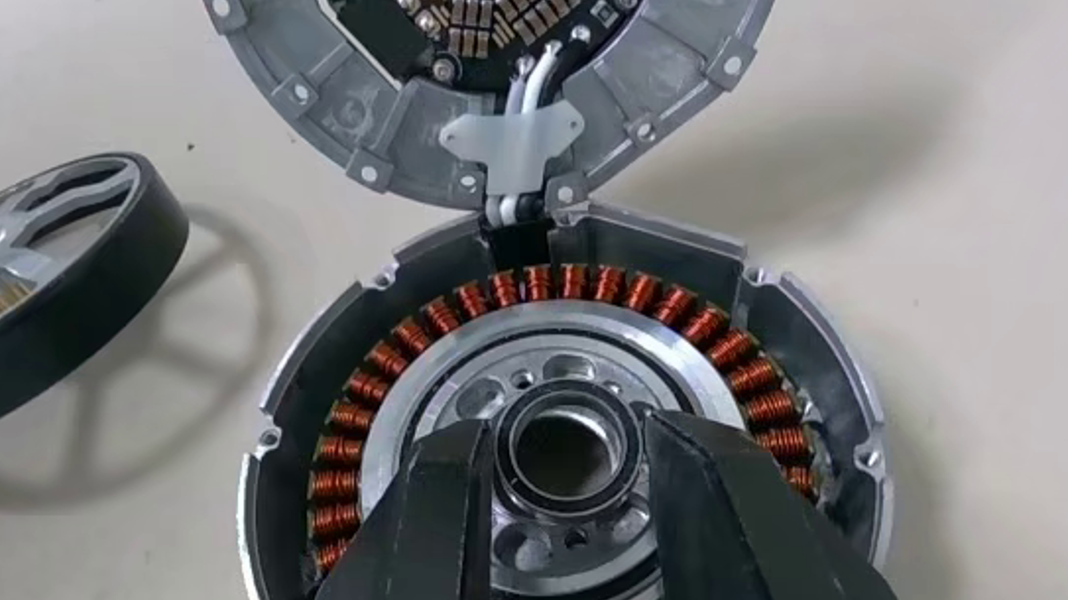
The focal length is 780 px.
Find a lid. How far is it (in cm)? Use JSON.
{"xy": [390, 12], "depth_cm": 12.5}
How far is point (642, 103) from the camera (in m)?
0.13
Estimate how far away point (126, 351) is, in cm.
18.5
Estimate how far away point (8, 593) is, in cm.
15.6
